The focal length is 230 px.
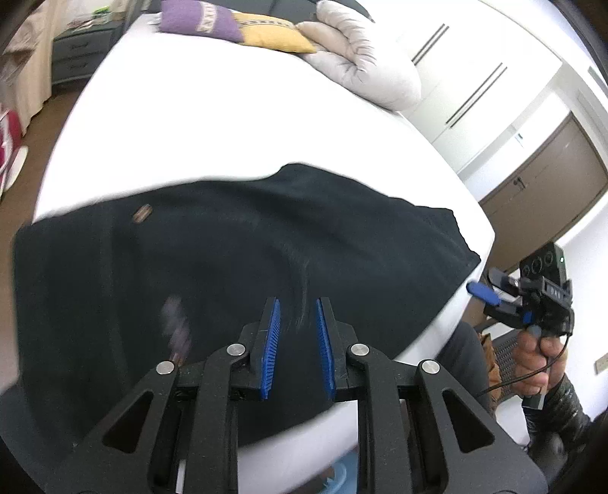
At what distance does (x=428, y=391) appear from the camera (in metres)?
0.052

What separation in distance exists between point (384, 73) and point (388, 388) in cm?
118.1

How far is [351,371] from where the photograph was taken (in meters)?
0.069

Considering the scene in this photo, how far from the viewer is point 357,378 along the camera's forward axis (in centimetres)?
6.6

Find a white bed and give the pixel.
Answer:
(213,125)

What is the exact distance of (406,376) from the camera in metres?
0.065

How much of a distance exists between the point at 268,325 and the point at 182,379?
0.133 ft

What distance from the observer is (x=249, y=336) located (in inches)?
3.39

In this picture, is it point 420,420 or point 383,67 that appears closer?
point 420,420

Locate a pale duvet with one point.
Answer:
[361,61]

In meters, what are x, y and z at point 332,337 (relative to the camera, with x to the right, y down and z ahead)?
(0.014, 0.033, 0.086)

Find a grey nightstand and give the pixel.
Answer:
(81, 53)

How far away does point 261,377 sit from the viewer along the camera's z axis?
0.066 metres

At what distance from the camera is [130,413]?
0.043 metres

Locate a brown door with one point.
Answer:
[550, 182]

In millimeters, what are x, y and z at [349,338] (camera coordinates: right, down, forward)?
(21, 35, 88)

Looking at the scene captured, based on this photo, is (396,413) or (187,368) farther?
(187,368)

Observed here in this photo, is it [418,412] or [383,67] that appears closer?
[418,412]

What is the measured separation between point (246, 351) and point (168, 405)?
0.034m

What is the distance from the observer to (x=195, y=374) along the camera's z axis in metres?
0.066
